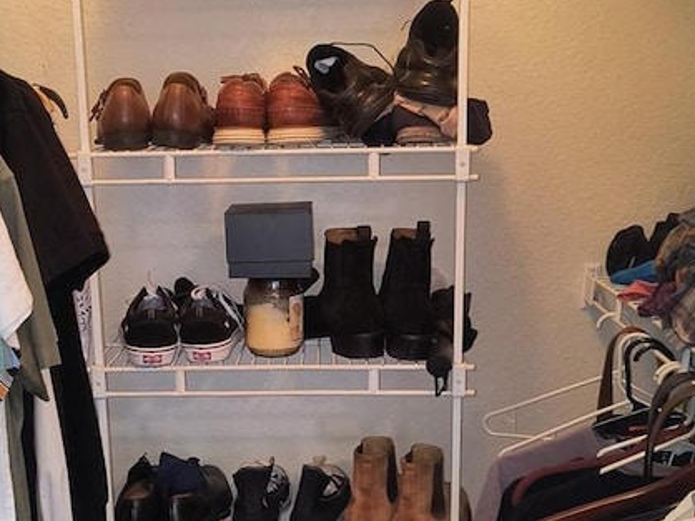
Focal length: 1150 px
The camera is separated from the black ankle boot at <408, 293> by 174.7 centimetres.
